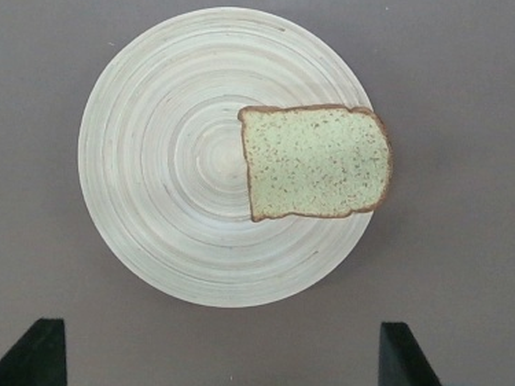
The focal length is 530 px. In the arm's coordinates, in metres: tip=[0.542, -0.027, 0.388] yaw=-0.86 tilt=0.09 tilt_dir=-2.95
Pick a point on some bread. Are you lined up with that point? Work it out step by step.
Bread: at (319, 160)
Going straight down, the gripper lands at: (264, 132)
Error right in the image ≈ 0.051 m
Error up in the image ≈ -0.025 m
Image right, in the arm's axes = (cos(yaw), sin(yaw)) = (cos(-0.86), sin(-0.86)) = (0.652, -0.758)
Image up, in the arm's axes = (-sin(yaw), cos(yaw)) = (0.758, 0.652)
Move = error right × image right + error up × image up = 0.051 × (0.652, -0.758) + (-0.025) × (0.758, 0.652) = (0.014, -0.055) m
Target = tip + move = (0.542, -0.027) + (0.014, -0.055) = (0.556, -0.082) m
Distance to move = √(0.014² + (-0.055)²) = 0.057 m
Lined up (within 0.02 m)? 0.057 ≥ 0.02, so no
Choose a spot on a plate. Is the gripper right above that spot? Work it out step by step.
Plate: at (161, 158)
Going straight down, the gripper lands at: (264, 132)
Error right in the image ≈ -0.108 m
Error up in the image ≈ -0.029 m
Image right, in the arm's axes = (cos(yaw), sin(yaw)) = (cos(-0.86), sin(-0.86)) = (0.652, -0.758)
Image up, in the arm's axes = (-sin(yaw), cos(yaw)) = (0.758, 0.652)
Move = error right × image right + error up × image up = -0.108 × (0.652, -0.758) + (-0.029) × (0.758, 0.652) = (-0.092, 0.063) m
Target = tip + move = (0.542, -0.027) + (-0.092, 0.063) = (0.450, 0.036) m
Distance to move = √((-0.092)² + 0.063²) = 0.112 m
Lined up (within 0.02 m)? 0.112 ≥ 0.02, so no
